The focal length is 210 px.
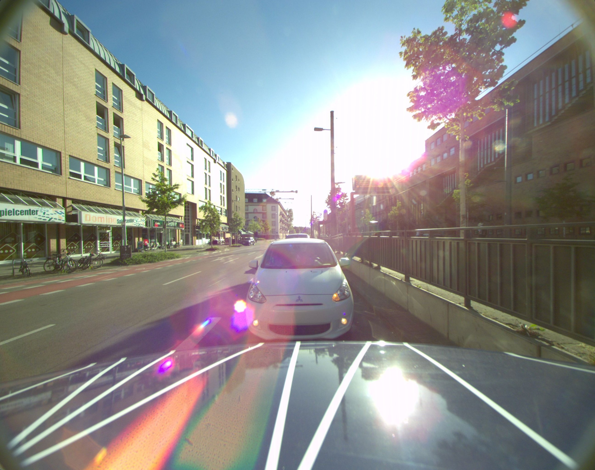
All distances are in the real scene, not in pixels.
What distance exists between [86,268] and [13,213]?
5.41 m

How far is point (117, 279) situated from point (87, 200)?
1310 cm

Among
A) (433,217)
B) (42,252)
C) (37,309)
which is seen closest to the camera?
(37,309)

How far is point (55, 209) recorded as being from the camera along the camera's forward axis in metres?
14.6

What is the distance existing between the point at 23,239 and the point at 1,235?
3.27 feet

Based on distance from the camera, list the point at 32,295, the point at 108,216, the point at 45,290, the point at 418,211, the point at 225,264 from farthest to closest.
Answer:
1. the point at 418,211
2. the point at 108,216
3. the point at 225,264
4. the point at 45,290
5. the point at 32,295

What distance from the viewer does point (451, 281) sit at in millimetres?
2707

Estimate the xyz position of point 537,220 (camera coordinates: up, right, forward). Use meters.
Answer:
(1.87, 27.09, 23.66)

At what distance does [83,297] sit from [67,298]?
42 cm

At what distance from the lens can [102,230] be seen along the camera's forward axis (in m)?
19.5

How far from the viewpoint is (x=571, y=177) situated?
2069 centimetres

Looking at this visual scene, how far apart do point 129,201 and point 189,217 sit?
1463cm

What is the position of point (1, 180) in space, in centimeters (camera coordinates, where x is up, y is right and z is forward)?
(335, -1739, 1222)

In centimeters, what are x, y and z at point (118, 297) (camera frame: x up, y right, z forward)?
(-181, -546, 632)

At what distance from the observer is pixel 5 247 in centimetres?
1304

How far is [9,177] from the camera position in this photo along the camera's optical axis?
12.6 meters

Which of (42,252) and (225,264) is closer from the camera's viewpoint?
(225,264)

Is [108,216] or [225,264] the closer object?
[225,264]

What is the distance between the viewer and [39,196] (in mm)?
14735

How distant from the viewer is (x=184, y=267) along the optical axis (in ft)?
41.4

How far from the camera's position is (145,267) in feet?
43.6

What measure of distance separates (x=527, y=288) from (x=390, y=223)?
204 feet

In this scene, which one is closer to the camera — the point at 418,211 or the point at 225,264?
the point at 225,264
